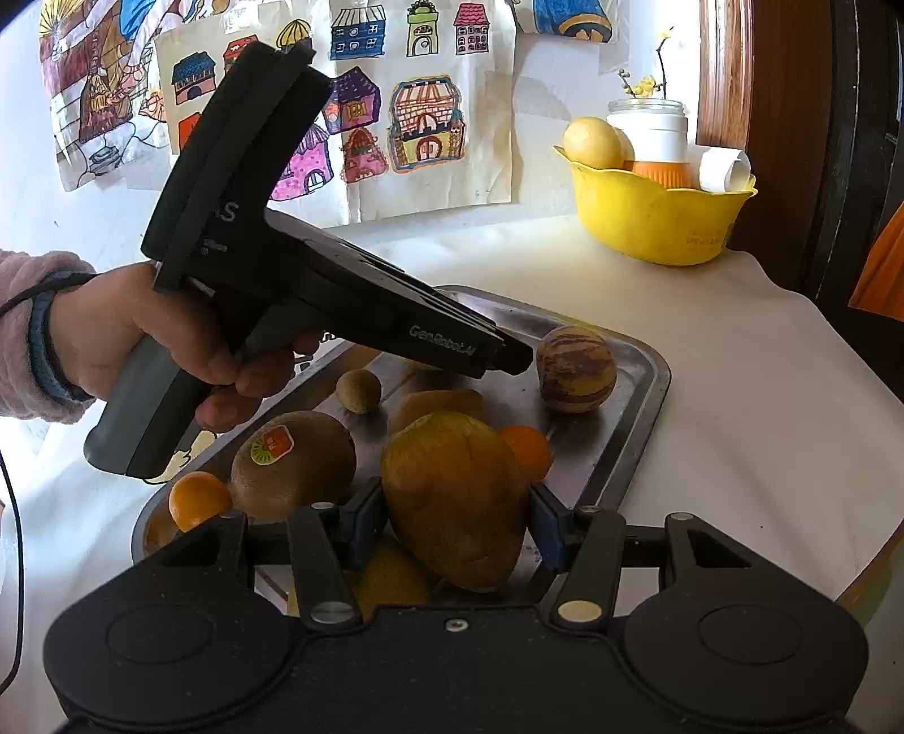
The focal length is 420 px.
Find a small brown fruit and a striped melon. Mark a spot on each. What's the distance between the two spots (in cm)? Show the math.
Small brown fruit: pixel (359, 390), depth: about 24.2 cm
Striped melon: pixel (574, 366), depth: about 21.6 cm
Difference in the image plane: about 11.9 cm
Depth difference = 24.2 - 21.6 = 2.6 cm
Total distance = sqrt(difference in the image plane^2 + depth difference^2) = sqrt(11.9^2 + 2.6^2) = 12.2 cm
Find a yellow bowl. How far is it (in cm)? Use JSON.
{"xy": [656, 219], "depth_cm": 32.4}
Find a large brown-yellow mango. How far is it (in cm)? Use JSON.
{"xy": [458, 497], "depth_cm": 12.2}
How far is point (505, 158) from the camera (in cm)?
42.5
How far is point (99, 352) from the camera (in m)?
0.128
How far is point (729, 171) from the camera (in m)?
0.305
